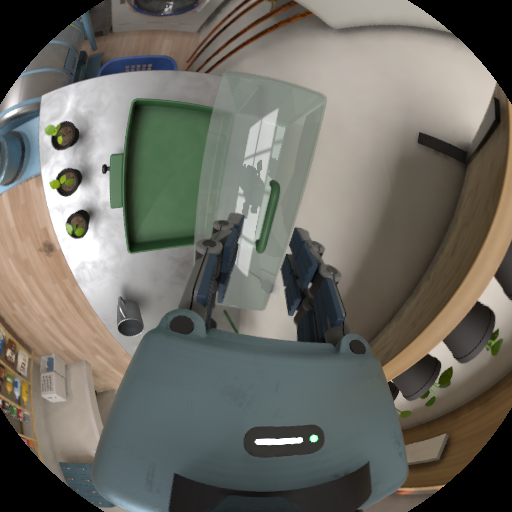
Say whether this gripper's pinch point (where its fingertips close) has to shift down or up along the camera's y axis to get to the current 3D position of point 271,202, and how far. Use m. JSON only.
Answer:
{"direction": "up", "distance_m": 0.054}

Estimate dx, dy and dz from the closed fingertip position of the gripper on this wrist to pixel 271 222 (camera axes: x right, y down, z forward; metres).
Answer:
(0.010, -0.035, 0.043)

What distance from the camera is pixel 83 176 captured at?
0.240 metres

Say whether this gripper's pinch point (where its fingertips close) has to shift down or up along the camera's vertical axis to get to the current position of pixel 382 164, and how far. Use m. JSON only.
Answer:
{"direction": "up", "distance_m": 0.153}

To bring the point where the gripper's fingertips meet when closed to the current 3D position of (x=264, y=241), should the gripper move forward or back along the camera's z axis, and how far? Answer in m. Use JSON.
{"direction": "forward", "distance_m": 0.053}

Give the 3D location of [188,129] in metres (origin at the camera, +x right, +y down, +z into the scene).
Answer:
(-0.161, -0.302, 0.333)

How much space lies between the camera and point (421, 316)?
10.3cm

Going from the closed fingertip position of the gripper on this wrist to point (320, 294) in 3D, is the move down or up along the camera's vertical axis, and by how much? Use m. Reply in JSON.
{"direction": "down", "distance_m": 0.022}

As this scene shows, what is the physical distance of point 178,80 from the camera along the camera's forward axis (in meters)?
0.243

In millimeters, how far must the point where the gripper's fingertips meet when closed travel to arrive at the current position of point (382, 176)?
259

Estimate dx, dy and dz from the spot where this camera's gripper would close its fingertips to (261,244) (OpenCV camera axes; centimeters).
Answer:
(0.0, -1.2, 5.5)

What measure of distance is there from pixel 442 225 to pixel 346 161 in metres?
0.207

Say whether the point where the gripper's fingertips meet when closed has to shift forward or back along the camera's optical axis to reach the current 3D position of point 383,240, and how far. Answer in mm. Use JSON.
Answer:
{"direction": "forward", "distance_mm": 112}

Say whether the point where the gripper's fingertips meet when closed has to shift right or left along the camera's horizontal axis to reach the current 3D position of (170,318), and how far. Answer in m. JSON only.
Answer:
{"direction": "left", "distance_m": 0.033}

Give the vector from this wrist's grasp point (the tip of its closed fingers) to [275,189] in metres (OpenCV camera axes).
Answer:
(0.014, -0.067, 0.027)

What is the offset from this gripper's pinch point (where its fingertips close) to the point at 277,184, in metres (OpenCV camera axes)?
(0.016, -0.074, 0.029)

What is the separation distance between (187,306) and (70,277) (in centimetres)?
172.2

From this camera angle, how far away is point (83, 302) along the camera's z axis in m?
1.051

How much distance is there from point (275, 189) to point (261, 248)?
69 millimetres

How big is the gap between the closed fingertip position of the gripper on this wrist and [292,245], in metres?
0.027
